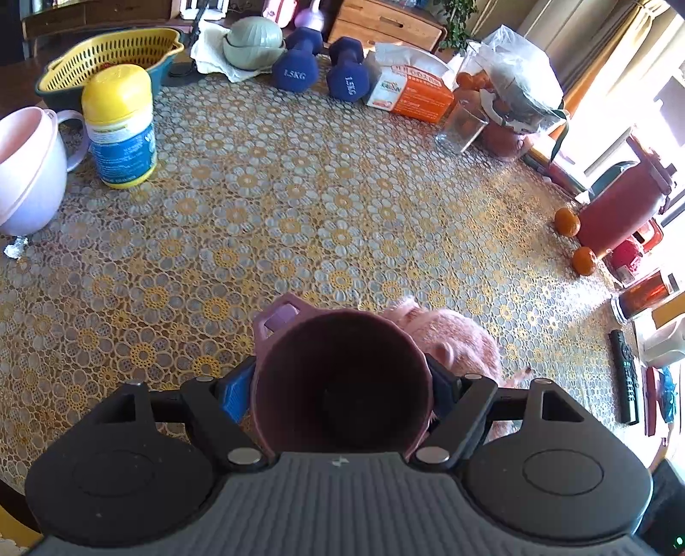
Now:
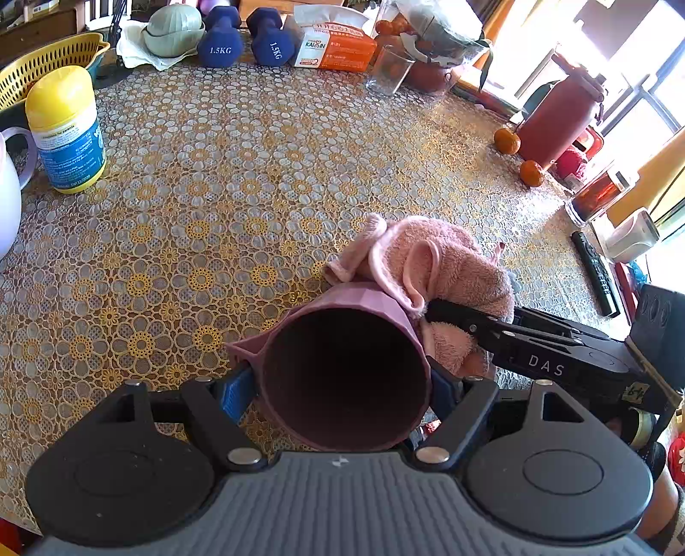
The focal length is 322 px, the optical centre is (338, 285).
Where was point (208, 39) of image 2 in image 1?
[284, 60]
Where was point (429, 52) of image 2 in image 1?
[505, 114]
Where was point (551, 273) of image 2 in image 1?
[578, 371]
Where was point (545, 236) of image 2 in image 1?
[583, 330]
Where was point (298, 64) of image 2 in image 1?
[370, 104]
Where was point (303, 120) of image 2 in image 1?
[362, 165]
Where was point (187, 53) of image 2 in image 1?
[262, 70]
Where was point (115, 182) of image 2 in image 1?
[159, 188]
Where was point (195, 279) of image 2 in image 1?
[210, 308]
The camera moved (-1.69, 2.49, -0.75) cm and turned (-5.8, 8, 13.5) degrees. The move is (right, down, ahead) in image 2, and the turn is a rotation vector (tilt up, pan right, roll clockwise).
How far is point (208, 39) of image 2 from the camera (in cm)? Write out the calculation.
Same point in image 1: (284, 60)
Lens distortion: too large to triangulate
Estimated depth ≈ 30.9 cm
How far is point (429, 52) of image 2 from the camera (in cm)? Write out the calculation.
Same point in image 1: (505, 114)
Lens distortion: too large to triangulate
Estimated depth ≈ 43.8 cm
